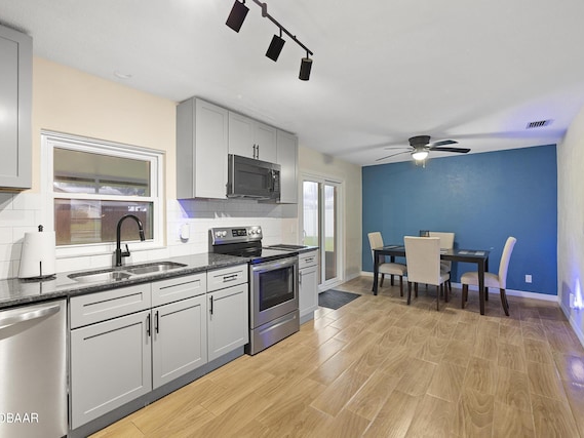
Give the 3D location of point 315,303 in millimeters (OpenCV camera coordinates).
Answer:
(309, 1111, 3886)

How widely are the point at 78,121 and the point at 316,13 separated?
1945 mm

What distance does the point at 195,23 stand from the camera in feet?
5.68

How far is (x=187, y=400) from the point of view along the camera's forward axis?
2134mm

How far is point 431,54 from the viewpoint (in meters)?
2.13

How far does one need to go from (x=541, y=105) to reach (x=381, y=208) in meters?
3.39

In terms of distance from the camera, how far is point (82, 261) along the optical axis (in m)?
2.27

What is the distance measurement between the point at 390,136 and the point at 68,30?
3709 millimetres

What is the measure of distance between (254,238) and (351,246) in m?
2.94

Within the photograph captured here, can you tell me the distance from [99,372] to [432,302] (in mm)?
4325

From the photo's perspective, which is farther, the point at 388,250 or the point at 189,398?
the point at 388,250

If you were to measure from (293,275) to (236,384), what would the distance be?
4.34 feet

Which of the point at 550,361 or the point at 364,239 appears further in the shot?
the point at 364,239

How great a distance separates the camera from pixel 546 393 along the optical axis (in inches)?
88.5

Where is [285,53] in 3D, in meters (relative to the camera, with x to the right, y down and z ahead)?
(-0.04, -1.17, 2.08)

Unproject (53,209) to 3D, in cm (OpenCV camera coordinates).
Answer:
(-182, -7, 220)

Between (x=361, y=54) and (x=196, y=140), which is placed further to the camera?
(x=196, y=140)

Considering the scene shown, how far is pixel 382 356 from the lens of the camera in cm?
283

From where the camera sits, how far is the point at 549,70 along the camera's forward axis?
2.35 meters

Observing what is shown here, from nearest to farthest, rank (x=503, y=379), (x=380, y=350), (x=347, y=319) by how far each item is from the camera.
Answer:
(x=503, y=379), (x=380, y=350), (x=347, y=319)

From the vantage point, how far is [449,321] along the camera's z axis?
12.2 feet

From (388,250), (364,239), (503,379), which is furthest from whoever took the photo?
(364,239)

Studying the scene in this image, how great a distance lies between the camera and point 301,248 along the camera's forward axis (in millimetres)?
3784
